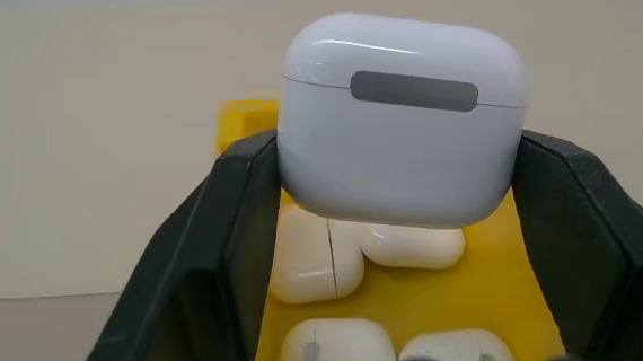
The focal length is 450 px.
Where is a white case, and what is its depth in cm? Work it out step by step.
Location: (402, 117)
Endpoints: (281, 109), (518, 134)
Size in the image = sqrt((518 - 281)^2 + (134 - 109)^2) = 238 px
Real size ≈ 4.7 cm
Distance = focal length * real size / size in the image = 450 * 4.7 / 238 = 8.9 cm
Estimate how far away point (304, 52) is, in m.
0.084
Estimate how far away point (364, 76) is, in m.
0.083
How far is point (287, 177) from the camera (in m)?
0.091
